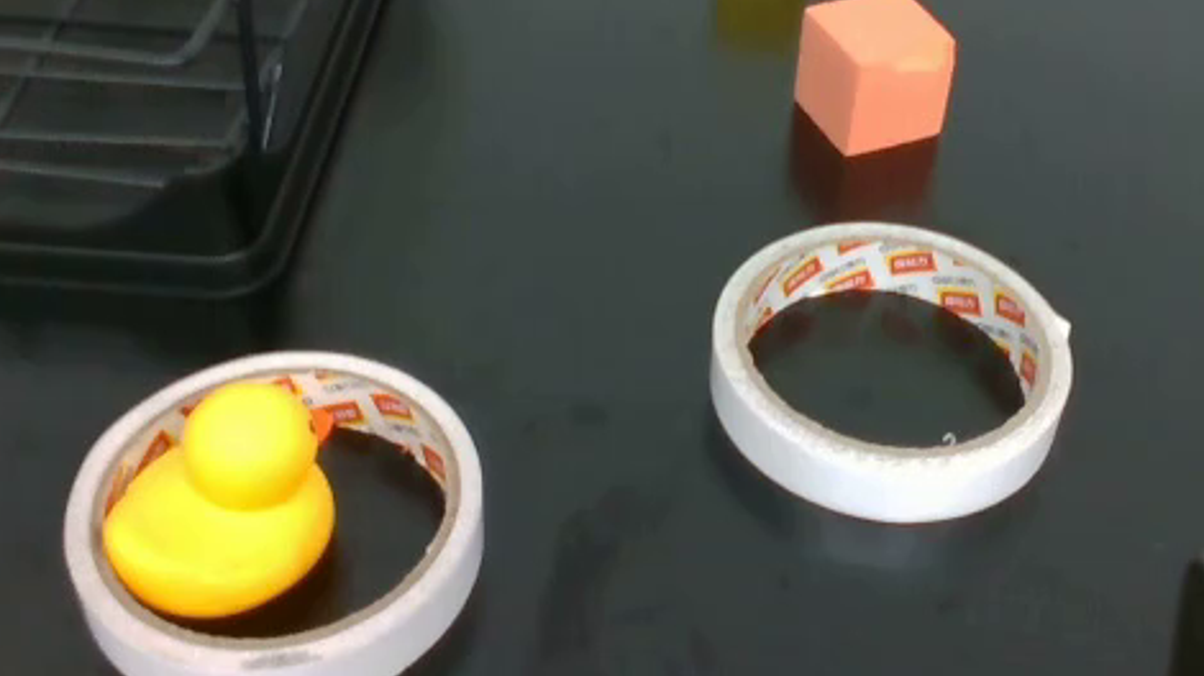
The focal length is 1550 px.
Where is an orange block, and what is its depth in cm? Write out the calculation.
Pixel: (877, 60)
Opposite edges: (795, 88), (953, 55)
Size in the image = √((953 − 795)² + (88 − 55)²) = 161 px
Actual size ≈ 5.3 cm
Distance from the camera = focal length × actual size / size in the image = 1550 × 5.3 / 161 = 51.0 cm
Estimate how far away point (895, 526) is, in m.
0.383
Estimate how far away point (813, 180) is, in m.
0.483
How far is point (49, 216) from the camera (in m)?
0.427
